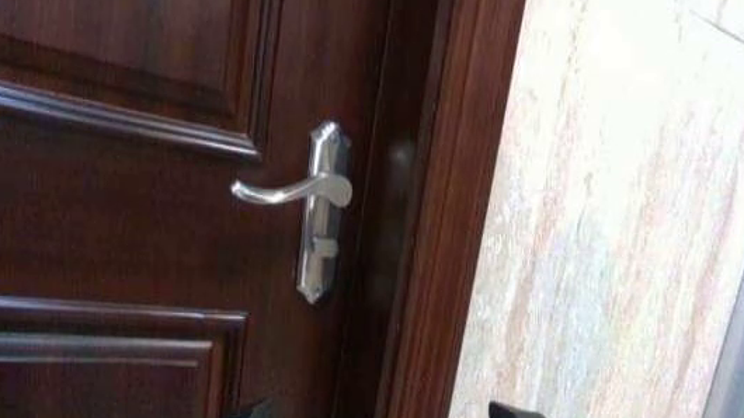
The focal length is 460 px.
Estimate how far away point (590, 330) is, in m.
0.556
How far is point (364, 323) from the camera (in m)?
0.505
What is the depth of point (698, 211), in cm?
59.4
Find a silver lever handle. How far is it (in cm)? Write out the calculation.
Location: (331, 187)
Opposite edges: (230, 186), (351, 190)
Size in the image = sqrt((351 - 230)^2 + (190 - 186)^2) = 121 px
Real size: about 11.8 cm
Depth = focal length * real size / size in the image = 460 * 11.8 / 121 = 44.9 cm
